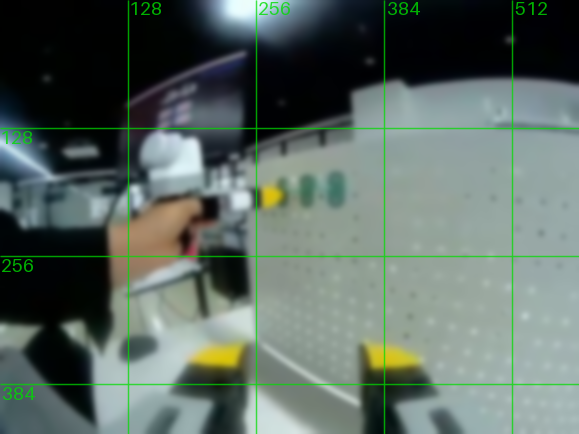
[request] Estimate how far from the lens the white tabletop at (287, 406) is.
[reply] 10.6 inches
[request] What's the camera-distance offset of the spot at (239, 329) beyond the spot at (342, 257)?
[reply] 9.4 inches
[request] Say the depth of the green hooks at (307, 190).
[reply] 12.6 inches
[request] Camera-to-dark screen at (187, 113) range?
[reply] 24.8 inches
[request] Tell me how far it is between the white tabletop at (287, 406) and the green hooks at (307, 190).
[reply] 12.9 inches
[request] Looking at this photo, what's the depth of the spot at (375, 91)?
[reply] 101.1 inches
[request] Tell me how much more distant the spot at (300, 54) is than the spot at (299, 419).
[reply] 77.3 inches
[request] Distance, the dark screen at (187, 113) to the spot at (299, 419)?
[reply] 31.4 inches
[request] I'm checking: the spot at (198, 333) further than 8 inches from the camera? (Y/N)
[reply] Y
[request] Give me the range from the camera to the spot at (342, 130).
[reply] 145.9 inches
